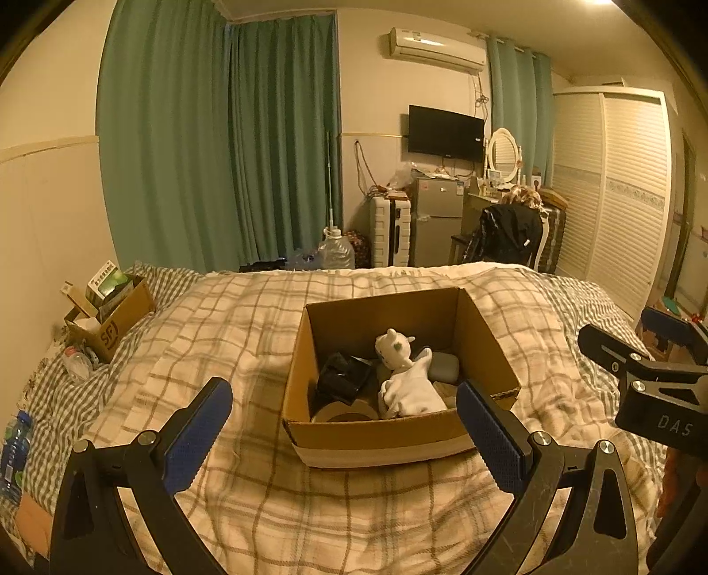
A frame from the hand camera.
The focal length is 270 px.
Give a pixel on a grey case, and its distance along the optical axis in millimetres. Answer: (445, 367), 345 mm
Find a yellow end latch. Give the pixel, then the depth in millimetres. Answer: Not in the image
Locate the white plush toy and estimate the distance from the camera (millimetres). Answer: (405, 376), 292 mm
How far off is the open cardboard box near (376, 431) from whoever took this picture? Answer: 207 mm
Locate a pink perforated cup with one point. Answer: No pink perforated cup in view
